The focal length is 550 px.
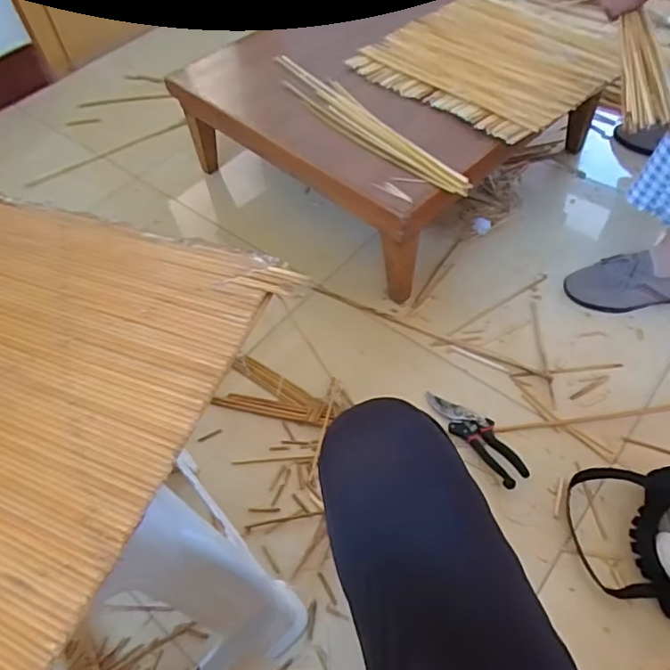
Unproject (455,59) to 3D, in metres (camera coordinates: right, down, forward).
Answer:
(0.234, -0.535, 1.075)

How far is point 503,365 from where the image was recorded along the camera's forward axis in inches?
36.82

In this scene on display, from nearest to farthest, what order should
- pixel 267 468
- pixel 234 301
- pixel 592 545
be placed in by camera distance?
pixel 234 301
pixel 592 545
pixel 267 468

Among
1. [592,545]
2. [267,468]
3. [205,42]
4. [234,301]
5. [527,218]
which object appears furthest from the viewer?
[205,42]

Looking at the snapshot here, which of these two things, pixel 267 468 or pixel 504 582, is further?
pixel 267 468

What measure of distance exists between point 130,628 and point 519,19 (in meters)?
1.32

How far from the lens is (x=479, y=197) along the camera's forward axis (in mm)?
1212

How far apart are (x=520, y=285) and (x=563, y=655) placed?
75.3 centimetres

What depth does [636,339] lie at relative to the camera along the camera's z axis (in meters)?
0.96

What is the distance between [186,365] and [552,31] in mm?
1134

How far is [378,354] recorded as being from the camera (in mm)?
975

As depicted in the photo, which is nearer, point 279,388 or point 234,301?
point 234,301

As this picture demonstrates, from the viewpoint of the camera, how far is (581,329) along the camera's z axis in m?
0.97

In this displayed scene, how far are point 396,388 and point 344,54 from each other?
27.61 inches

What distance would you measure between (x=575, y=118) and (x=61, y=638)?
128.7 cm

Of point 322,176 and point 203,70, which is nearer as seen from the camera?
point 322,176

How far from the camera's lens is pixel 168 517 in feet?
1.51

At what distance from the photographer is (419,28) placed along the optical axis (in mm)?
1156

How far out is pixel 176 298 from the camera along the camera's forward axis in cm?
47.8

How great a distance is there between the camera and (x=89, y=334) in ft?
1.53

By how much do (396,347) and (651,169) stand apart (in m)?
0.47

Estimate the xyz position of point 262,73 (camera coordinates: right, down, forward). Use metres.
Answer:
(-0.149, -0.537, 1.137)

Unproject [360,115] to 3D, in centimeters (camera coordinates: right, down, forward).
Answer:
(4.6, -39.7, 100.1)
